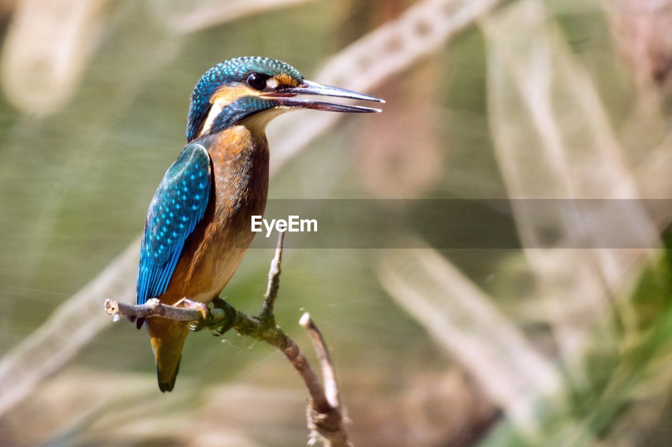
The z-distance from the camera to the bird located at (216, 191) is 34.4 centimetres.
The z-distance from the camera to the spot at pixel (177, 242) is 34.6 centimetres.
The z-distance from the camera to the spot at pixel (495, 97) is 43.3 centimetres.
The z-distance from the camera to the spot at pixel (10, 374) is 42.1 centimetres.
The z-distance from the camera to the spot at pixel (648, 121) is 43.9 centimetres.
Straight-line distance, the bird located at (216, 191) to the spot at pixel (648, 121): 21.2 centimetres.
